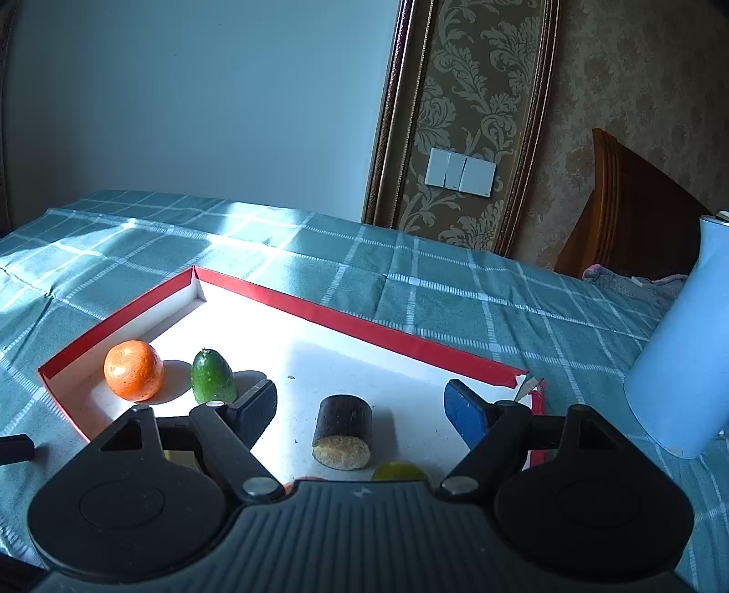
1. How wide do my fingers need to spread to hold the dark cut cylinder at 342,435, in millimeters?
32 millimeters
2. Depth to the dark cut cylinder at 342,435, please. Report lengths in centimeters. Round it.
It's roughly 18 centimeters from the lens.
